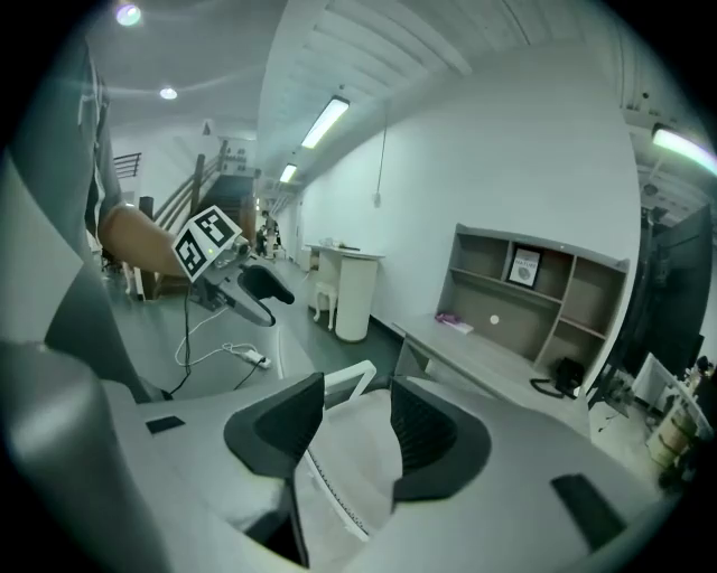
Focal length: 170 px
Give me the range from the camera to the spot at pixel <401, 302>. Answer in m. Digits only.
1.47
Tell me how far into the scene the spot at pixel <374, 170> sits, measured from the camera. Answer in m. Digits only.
1.69
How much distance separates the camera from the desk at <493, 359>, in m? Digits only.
0.63
